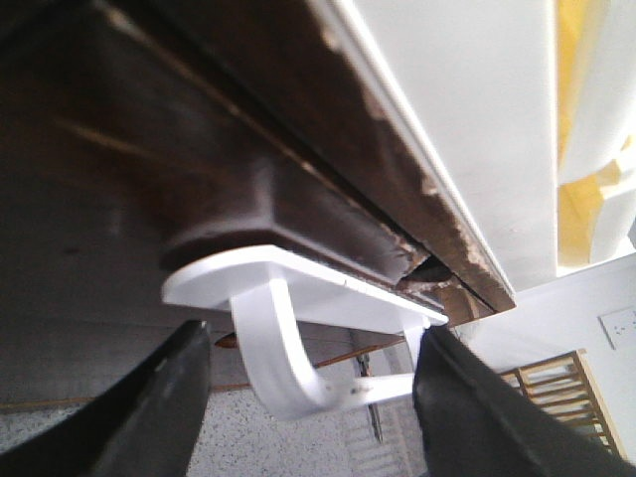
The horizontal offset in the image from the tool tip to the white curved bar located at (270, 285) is 0.011 meters left.
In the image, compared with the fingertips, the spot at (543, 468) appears lower.
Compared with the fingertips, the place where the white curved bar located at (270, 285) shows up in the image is higher.
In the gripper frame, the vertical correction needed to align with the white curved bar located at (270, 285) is 0.015 meters up.
